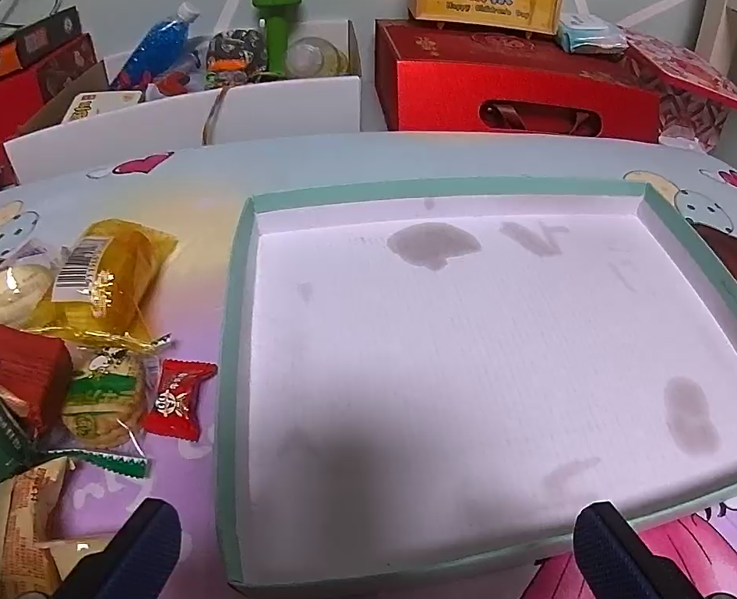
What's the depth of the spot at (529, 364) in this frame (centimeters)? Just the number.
22.6

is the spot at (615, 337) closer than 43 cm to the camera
yes

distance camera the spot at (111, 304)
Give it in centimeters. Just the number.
21.9

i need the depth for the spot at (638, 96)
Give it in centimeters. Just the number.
47.3

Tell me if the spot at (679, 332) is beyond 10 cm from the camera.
yes

